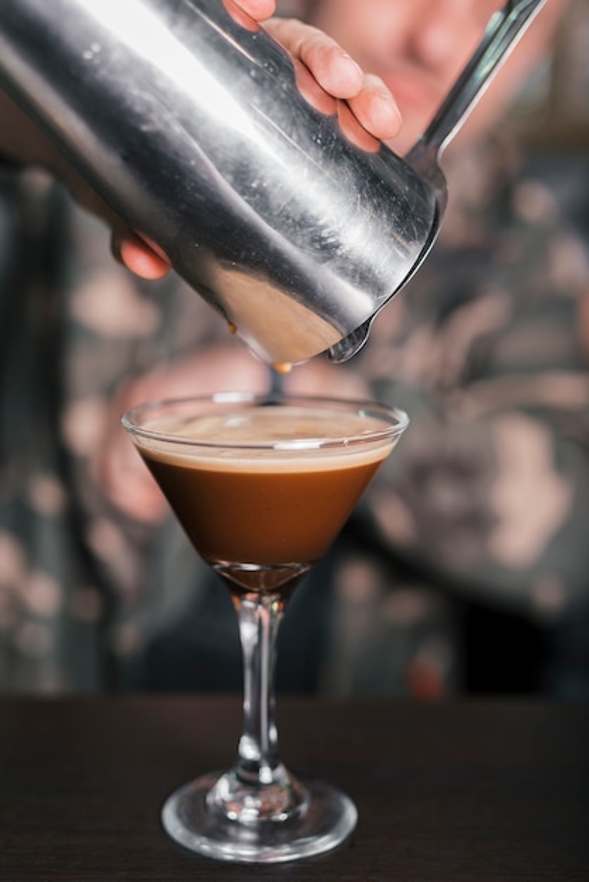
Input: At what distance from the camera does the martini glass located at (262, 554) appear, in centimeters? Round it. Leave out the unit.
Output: 57
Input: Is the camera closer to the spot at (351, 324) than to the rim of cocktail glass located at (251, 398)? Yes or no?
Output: yes
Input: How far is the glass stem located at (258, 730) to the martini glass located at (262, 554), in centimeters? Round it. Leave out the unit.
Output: 7
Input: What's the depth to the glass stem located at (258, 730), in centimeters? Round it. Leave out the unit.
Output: 59
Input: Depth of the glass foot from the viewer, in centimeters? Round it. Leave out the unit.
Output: 56
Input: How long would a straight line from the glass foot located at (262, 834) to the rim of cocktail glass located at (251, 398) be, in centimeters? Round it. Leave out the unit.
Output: 17
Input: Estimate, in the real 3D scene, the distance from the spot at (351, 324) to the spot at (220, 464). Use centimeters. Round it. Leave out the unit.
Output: 7
